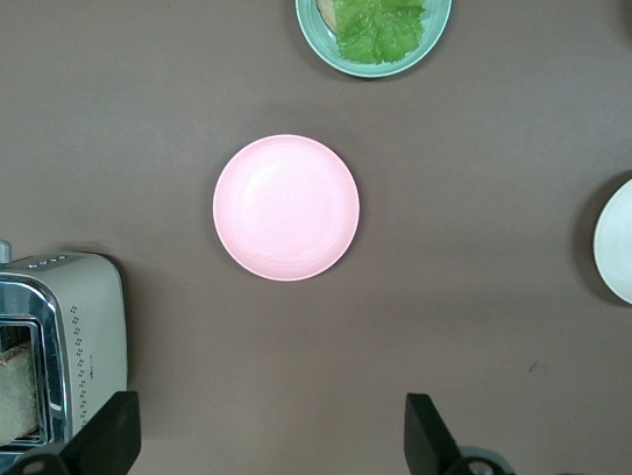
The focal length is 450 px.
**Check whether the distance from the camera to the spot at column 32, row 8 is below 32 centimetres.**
No.

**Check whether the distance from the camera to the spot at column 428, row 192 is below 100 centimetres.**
Yes.

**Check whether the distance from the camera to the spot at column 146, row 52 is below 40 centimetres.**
No.

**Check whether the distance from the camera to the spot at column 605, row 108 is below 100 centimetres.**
Yes.

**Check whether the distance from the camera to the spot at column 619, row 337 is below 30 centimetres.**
No.

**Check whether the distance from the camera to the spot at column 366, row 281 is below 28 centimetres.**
No.

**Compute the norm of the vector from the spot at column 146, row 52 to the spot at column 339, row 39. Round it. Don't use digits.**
Twenty-six centimetres.

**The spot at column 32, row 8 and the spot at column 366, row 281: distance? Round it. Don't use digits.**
Fifty-nine centimetres.

